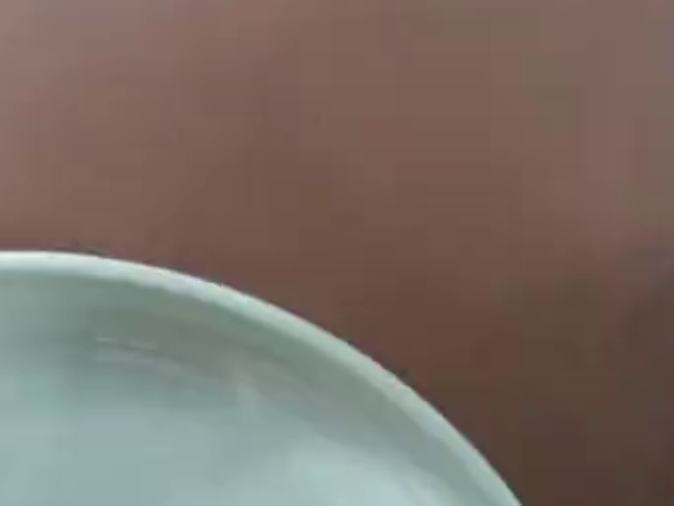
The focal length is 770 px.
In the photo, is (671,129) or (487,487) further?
(671,129)

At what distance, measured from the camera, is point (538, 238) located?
0.15 meters

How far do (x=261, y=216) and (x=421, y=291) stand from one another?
3.4 cm

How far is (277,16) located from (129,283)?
0.06 metres

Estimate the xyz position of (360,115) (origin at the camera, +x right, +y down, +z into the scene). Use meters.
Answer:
(0.004, -0.026, 0.148)

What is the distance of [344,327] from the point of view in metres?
0.15

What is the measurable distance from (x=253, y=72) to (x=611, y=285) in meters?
0.08

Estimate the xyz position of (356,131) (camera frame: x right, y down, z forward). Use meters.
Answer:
(0.003, -0.023, 0.148)

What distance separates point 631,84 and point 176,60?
3.38 inches

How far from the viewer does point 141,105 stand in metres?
0.14

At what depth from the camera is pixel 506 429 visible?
15.6cm

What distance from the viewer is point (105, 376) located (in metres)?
0.14

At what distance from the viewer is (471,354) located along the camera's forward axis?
0.506 feet

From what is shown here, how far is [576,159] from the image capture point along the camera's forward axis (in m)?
0.15

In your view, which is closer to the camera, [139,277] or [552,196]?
[139,277]

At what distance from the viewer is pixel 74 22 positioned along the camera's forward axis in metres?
0.14

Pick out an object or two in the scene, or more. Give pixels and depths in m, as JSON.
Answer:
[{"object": "green plate", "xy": [131, 467], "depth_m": 0.140}]
